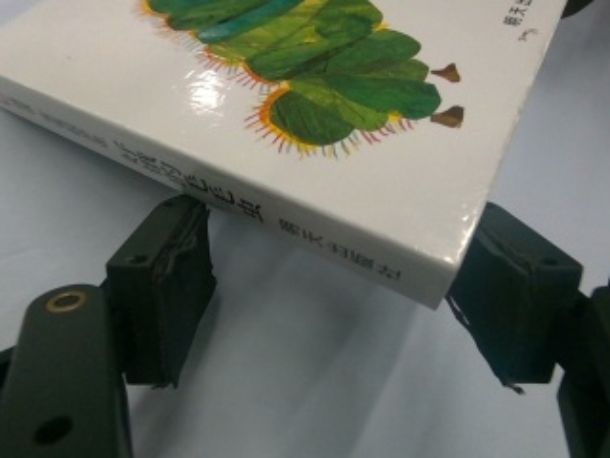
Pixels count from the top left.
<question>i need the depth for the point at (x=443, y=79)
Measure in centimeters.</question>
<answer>About 8.7 cm from the camera.</answer>
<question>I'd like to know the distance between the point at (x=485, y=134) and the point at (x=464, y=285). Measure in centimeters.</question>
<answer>About 3.1 cm apart.</answer>
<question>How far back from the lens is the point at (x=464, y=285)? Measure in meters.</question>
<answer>About 0.087 m from the camera.</answer>
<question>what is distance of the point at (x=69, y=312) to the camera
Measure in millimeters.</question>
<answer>It's about 64 mm away.</answer>
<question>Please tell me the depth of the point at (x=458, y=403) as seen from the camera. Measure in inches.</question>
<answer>About 4.7 in.</answer>
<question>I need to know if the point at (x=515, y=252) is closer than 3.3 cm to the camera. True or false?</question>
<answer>false</answer>
